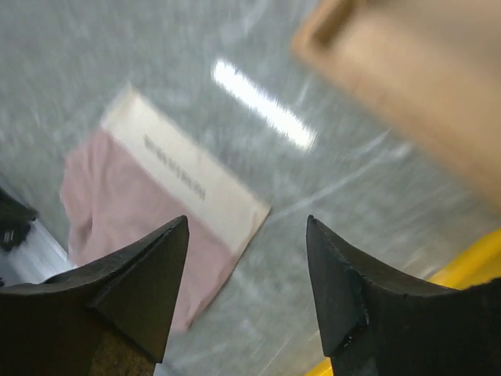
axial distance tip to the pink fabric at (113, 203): 195 mm.
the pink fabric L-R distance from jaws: 212 mm to the left.
